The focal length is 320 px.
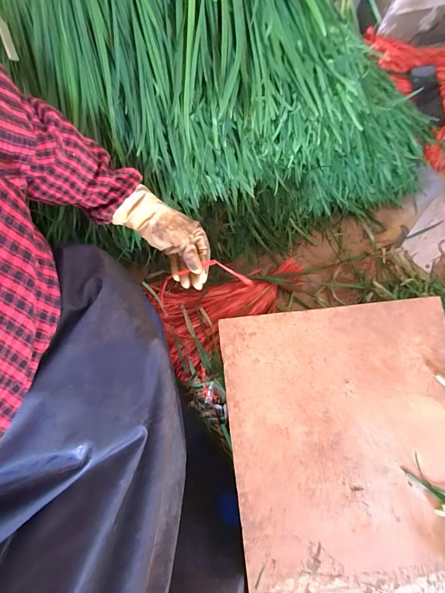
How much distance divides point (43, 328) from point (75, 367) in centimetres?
5.3

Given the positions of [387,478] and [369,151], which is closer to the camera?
[387,478]

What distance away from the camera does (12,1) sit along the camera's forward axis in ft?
1.695

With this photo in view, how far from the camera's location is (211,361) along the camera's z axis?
0.702 m

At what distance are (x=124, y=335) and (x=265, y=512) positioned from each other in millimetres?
315

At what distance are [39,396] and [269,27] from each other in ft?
1.716

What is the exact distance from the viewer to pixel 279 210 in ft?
2.492

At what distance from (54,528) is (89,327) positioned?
18.4cm

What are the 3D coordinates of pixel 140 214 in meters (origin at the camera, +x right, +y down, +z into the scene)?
(-0.118, -0.118, 0.461)

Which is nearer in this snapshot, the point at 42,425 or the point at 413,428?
the point at 42,425

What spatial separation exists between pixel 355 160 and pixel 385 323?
0.356 metres

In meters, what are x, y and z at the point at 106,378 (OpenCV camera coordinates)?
(-0.117, 0.081, 0.321)

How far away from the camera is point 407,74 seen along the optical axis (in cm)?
82.9

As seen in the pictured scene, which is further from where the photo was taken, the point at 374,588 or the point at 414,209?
the point at 414,209

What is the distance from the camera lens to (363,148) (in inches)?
25.85

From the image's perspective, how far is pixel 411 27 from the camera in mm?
856

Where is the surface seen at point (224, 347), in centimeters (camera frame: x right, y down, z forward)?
(0.2, 7.7, 48.6)

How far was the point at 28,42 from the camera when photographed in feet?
1.755

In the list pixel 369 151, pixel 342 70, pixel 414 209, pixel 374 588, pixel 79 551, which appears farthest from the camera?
pixel 414 209

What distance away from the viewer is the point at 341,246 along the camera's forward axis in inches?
31.87

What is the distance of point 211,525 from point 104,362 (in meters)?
0.350

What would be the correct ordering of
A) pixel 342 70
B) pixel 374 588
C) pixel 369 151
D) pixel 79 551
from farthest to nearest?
pixel 369 151 > pixel 342 70 > pixel 374 588 > pixel 79 551

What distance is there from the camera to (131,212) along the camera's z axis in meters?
0.456
